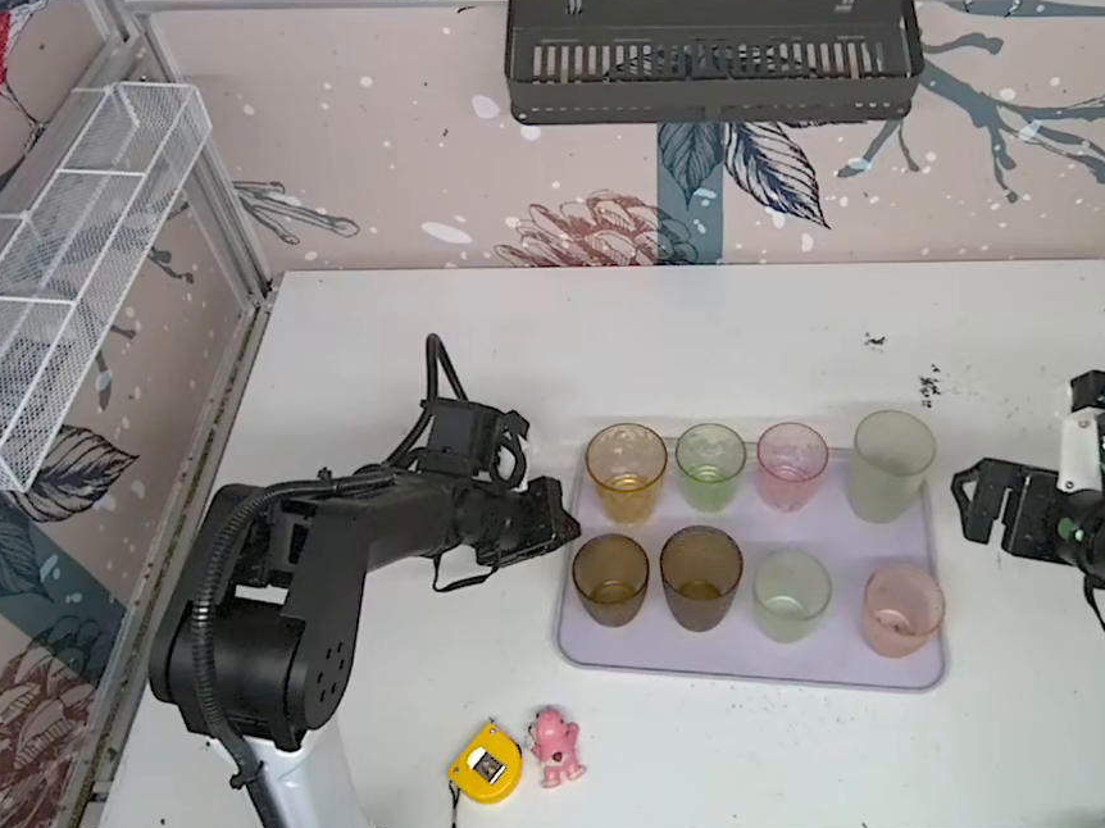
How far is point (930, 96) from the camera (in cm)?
107.7
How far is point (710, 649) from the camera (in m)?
0.905
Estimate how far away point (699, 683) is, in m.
0.886
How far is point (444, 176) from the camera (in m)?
1.148
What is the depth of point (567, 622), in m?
0.916
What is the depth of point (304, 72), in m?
1.047
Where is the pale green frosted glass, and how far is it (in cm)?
(887, 450), 93.1 cm
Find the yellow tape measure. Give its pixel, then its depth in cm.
(491, 764), 81.2 cm
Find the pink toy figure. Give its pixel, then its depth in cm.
(558, 745), 83.0 cm
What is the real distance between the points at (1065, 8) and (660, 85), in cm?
44.1
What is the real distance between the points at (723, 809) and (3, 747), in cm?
62.5
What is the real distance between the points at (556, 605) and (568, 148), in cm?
54.3
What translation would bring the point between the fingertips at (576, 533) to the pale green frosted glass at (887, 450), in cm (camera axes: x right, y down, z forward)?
31.5, -9.3, -5.2
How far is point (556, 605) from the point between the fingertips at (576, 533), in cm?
8.5
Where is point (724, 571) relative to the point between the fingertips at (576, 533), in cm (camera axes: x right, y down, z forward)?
14.8, 1.2, -11.8
